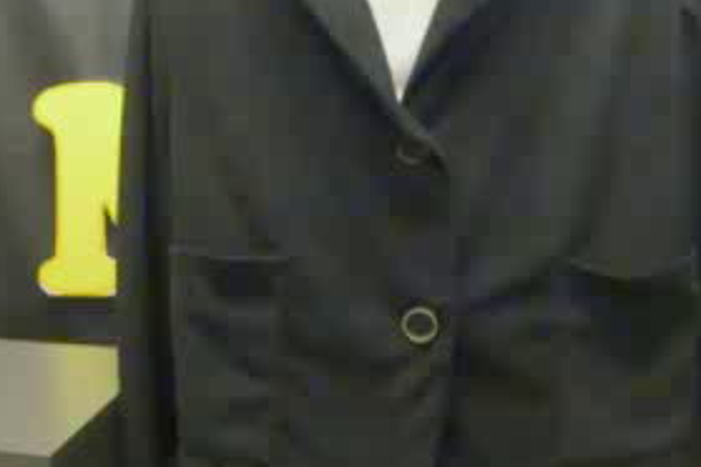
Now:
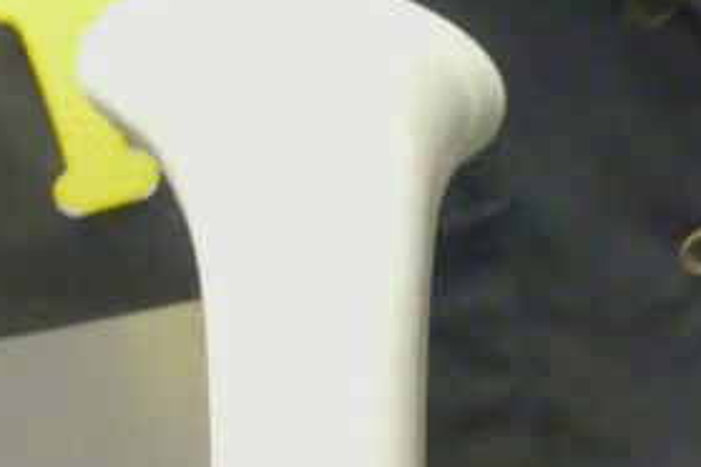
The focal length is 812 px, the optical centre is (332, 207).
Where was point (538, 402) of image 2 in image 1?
[281, 412]
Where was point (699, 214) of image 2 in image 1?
[417, 297]
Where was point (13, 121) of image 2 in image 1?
[27, 208]
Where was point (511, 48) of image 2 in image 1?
[313, 165]
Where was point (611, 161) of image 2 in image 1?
[361, 250]
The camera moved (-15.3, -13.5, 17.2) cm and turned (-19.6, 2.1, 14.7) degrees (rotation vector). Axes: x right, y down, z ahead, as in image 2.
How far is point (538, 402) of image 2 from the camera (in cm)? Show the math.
Match in image 1: (281, 412)
Lens distortion: too large to triangulate
Depth by eye ≈ 42.3 cm
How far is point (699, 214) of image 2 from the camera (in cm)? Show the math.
Match in image 1: (417, 297)
Lens distortion: too large to triangulate
Depth by eye ≈ 38.0 cm
